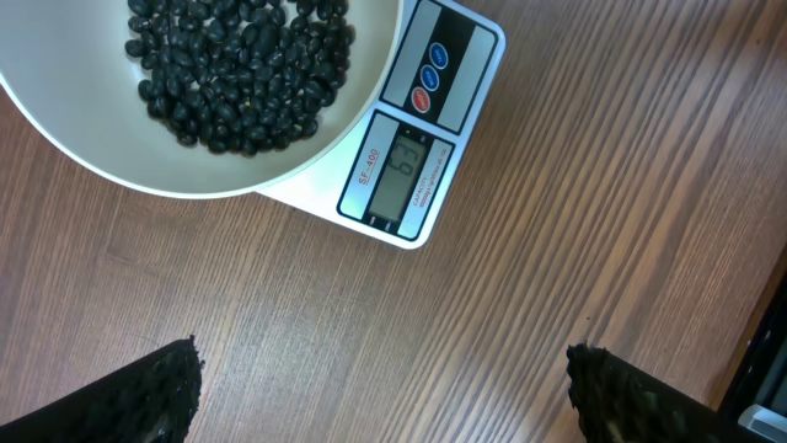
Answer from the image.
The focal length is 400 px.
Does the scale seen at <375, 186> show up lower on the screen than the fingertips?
no
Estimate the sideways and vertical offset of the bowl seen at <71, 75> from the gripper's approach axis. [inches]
5.9 inches left and 2.1 inches up
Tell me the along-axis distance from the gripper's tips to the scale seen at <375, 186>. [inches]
~6.5 inches
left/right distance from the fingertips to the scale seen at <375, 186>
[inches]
0.5 inches left
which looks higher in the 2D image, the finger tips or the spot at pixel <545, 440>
the finger tips
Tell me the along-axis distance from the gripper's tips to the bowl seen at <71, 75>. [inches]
~4.9 inches
